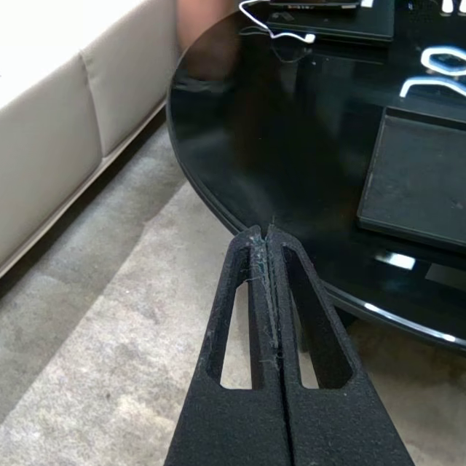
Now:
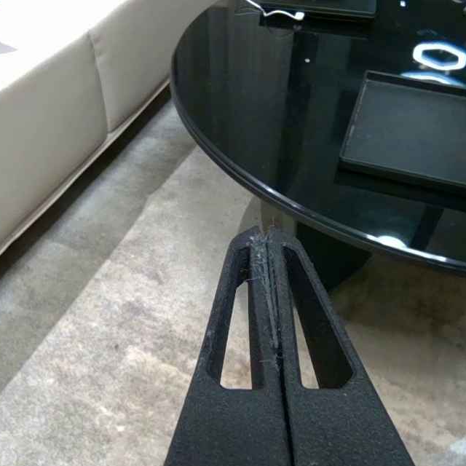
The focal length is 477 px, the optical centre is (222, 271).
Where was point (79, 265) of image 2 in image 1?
[70, 301]
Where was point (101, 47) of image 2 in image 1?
[94, 69]
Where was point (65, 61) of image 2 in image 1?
[55, 86]
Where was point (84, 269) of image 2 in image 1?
[75, 306]
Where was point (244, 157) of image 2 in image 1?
[247, 212]
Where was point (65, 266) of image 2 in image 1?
[55, 303]
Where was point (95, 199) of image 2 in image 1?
[89, 226]
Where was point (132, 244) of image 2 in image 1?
[127, 277]
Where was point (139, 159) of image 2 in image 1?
[136, 182]
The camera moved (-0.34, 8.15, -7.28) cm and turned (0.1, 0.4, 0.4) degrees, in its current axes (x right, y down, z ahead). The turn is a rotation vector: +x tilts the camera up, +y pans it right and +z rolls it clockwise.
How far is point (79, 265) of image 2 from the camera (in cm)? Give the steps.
Same point in image 1: (70, 301)
Lens distortion: small
Corrected for the turn = (70, 301) rotated by (-0.1, -0.4, -0.4) degrees = (67, 303)
Parallax in y = 303 - 265 = 38 px
Pixels from centre = 303 - 271 = 32 px
Depth = (focal length · move down - pixels from centre · move ahead) / parallax = (477 · 8.15 - 32 · (-7.28)) / 38 = (3887.55 - (-232.96)) / 38 = 4120.51 / 38 = 108.4 cm
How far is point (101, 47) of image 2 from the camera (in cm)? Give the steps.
Same point in image 1: (94, 69)
Lens distortion: small
Corrected for the turn = (94, 69) rotated by (-0.1, -0.4, -0.4) degrees = (89, 71)
Parallax in y = 71 - 47 = 24 px
Pixels from centre = 71 - 271 = -200 px
Depth = (focal length · move down - pixels from centre · move ahead) / parallax = (477 · 8.15 - (-200) · (-7.28)) / 24 = (3887.55 - 1456) / 24 = 2431.55 / 24 = 101.3 cm
